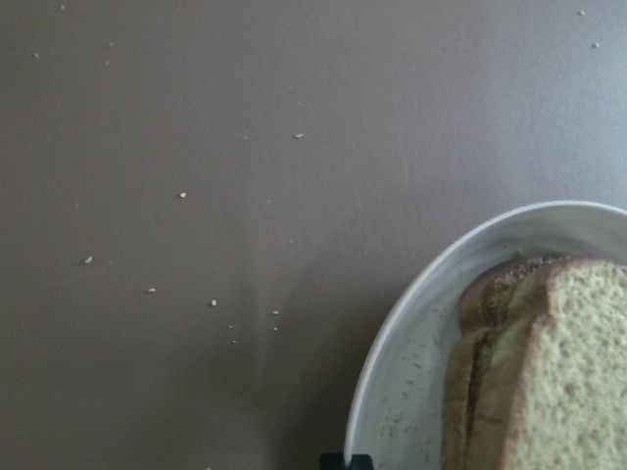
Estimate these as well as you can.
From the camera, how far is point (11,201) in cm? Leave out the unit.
16.4
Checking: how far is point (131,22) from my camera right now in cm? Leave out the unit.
18.4
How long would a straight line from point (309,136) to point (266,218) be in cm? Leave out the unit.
4.2
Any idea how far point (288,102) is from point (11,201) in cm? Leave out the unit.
11.4
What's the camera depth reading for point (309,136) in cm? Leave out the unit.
20.1
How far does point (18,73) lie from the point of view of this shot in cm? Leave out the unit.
17.0
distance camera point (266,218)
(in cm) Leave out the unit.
19.1
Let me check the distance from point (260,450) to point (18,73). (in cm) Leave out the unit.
17.0
